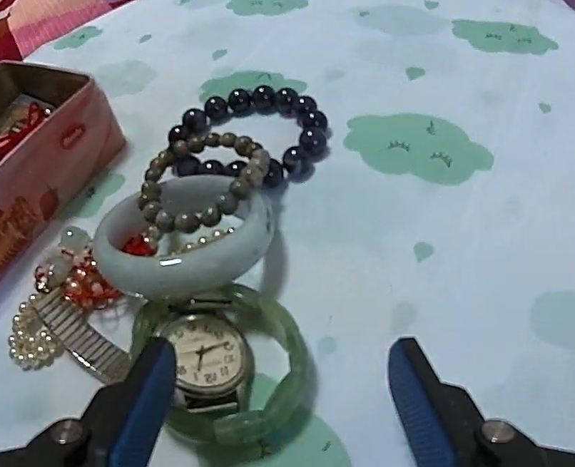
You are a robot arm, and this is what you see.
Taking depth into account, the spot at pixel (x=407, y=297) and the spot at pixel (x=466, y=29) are 0.19 metres apart.
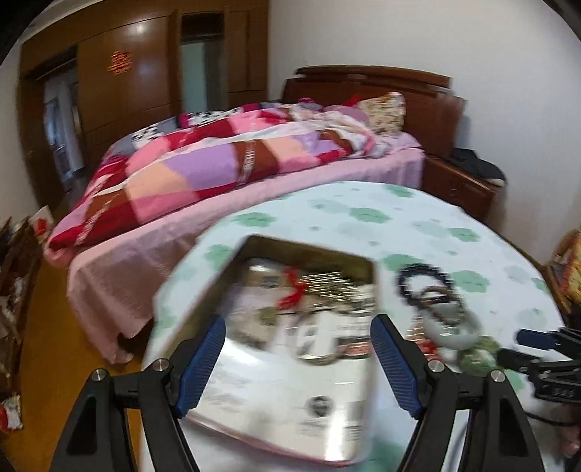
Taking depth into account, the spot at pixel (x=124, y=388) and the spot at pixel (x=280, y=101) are 3.00 metres apart.
